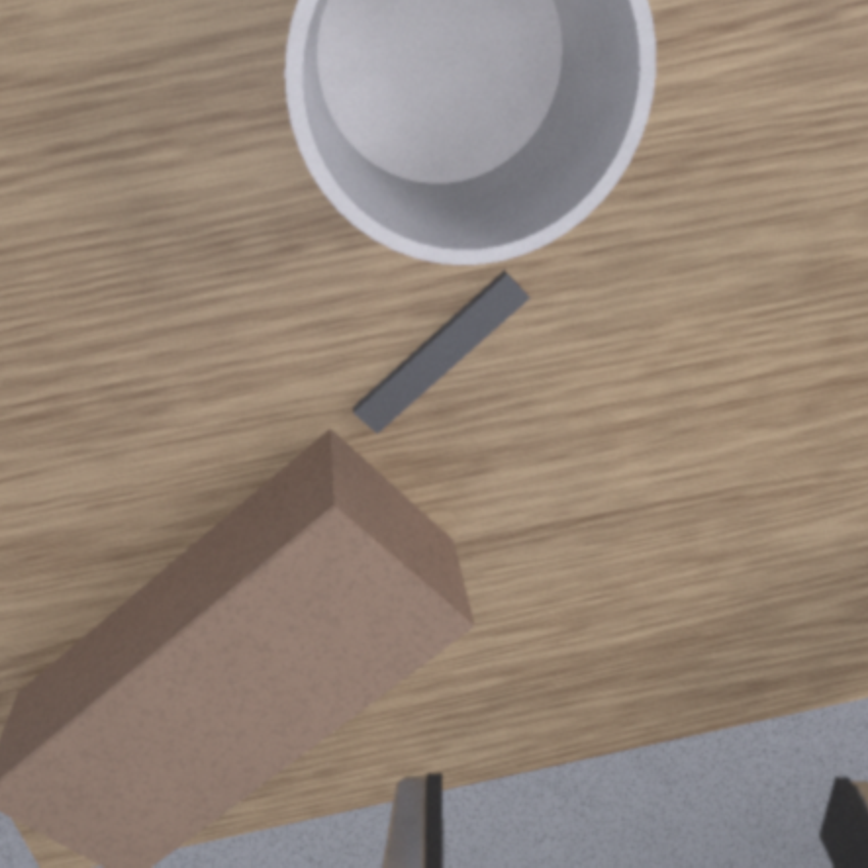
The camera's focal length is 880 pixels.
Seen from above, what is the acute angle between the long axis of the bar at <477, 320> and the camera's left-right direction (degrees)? 42 deg.
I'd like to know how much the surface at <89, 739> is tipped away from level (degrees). 0 deg.
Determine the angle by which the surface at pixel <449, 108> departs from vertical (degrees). 90 deg.
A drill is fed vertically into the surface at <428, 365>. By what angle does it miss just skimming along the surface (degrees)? 89 deg.
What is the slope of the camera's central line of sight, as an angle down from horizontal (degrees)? 60 deg.
